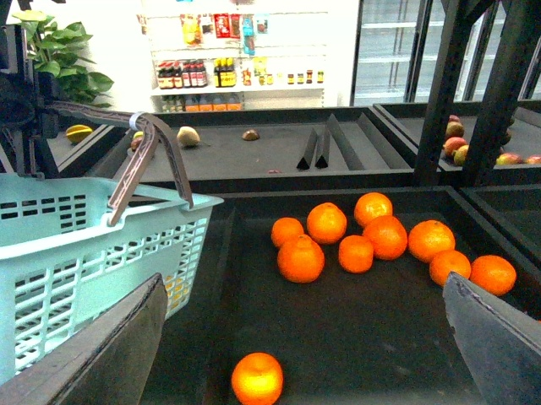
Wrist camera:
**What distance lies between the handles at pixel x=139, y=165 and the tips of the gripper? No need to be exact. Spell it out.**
twenty-eight centimetres

